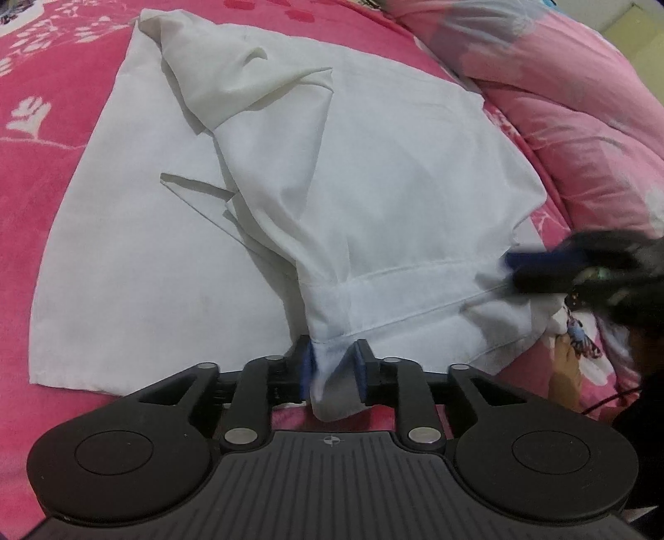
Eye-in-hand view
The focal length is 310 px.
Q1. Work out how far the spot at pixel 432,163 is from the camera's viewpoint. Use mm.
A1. 245 mm

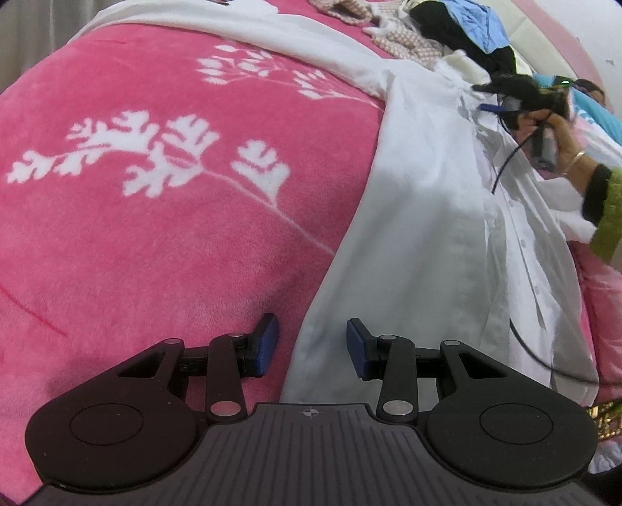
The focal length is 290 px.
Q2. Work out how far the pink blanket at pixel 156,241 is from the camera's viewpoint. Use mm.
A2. 131 mm

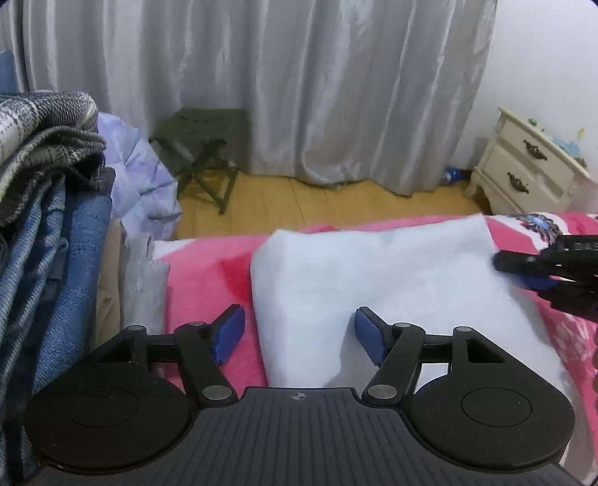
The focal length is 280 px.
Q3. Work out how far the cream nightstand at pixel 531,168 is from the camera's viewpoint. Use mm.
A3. 897 mm

